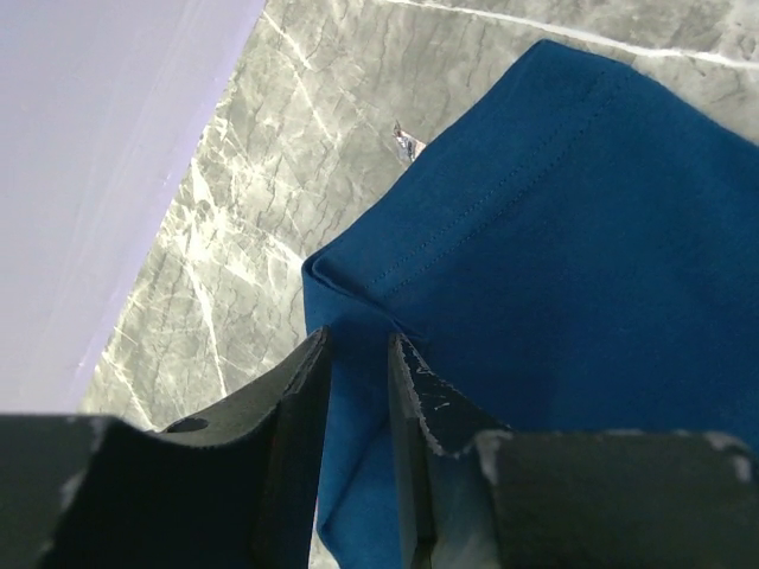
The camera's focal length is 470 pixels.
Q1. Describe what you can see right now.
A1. My dark gripper fingers are over a folded piece of blue stitched fabric on a grey marble-patterned surface, with a small shiny scrap beside the fabric and a pale lavender area at the upper left.

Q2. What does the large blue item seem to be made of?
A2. Woven or knitted fabric

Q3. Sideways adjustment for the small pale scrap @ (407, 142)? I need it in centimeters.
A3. right: 1.5 centimetres

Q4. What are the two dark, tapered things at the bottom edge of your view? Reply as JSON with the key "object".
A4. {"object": "gripper fingers"}

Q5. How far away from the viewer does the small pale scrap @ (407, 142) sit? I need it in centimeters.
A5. 15.6 centimetres

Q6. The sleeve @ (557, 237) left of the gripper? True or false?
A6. false

